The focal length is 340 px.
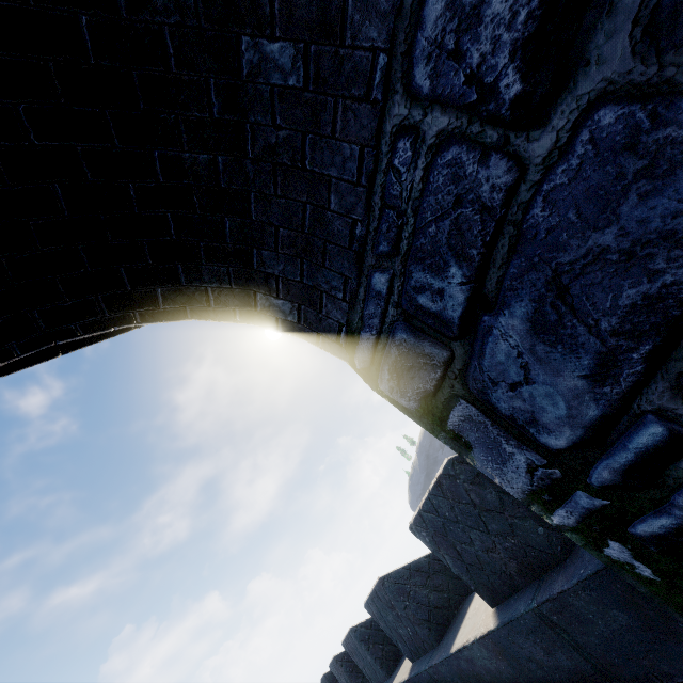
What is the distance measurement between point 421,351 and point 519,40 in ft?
4.17

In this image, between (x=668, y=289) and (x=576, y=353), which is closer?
(x=668, y=289)

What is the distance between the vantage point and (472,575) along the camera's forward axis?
3.17 meters

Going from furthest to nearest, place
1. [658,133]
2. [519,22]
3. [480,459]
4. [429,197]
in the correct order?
[480,459] → [429,197] → [519,22] → [658,133]

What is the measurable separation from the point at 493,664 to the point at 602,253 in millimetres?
3682

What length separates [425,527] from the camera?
11.1 ft

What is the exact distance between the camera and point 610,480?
1.42 metres

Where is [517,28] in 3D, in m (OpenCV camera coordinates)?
(0.54, -0.97, 1.05)

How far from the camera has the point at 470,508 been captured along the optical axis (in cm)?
281

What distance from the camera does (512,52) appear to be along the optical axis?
1.08 meters

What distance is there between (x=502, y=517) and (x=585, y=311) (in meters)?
2.03

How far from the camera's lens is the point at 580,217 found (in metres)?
1.13

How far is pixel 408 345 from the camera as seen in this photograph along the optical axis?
1.89 m

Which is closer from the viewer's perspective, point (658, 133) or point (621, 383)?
point (658, 133)

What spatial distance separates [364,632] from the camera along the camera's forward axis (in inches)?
259

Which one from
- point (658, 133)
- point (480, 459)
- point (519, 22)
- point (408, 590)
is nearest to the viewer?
point (658, 133)

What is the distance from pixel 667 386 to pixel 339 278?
1515 mm

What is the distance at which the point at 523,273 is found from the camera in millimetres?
1327

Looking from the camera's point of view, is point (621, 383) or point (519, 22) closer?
point (519, 22)

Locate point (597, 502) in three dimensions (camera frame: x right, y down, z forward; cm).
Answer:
(112, 70, 150)

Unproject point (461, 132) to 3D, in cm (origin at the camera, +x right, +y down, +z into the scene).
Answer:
(45, -78, 128)

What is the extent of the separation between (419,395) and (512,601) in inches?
86.9

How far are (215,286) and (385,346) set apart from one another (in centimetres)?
127
